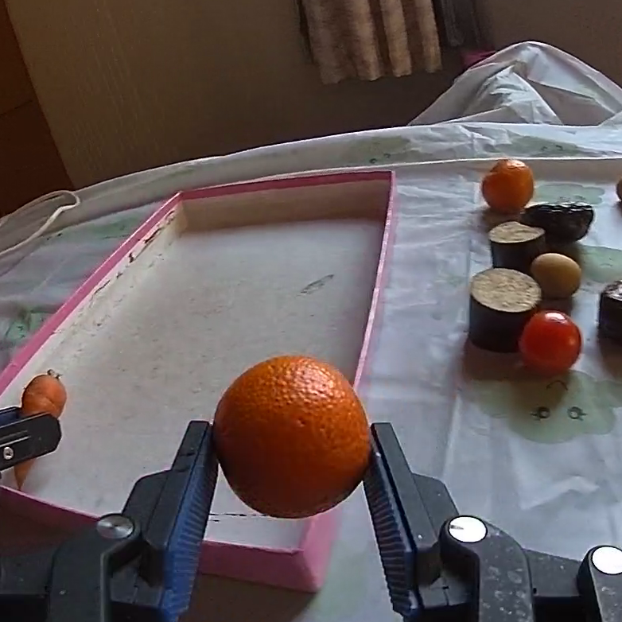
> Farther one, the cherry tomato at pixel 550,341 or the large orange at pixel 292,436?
cherry tomato
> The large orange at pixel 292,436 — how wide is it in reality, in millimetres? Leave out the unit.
34
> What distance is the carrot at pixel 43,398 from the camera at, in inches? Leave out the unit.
7.9
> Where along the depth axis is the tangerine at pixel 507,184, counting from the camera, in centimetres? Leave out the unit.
30.8
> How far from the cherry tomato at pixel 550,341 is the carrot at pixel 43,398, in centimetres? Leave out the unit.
22.4
